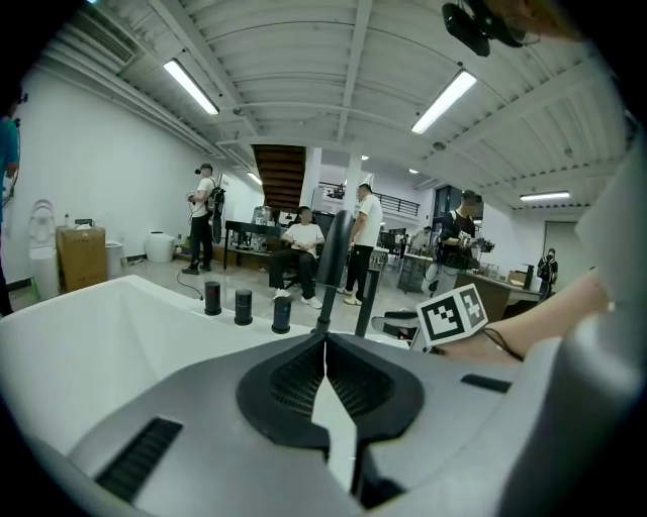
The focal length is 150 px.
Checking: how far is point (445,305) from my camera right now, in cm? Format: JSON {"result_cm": 18.5}
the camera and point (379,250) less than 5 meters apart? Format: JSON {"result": true}
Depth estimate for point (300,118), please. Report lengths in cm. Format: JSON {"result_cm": 219.9}
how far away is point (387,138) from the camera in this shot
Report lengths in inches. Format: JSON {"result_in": 92.9}
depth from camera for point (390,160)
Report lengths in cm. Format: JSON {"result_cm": 270.4}
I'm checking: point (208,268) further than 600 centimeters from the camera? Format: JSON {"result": false}
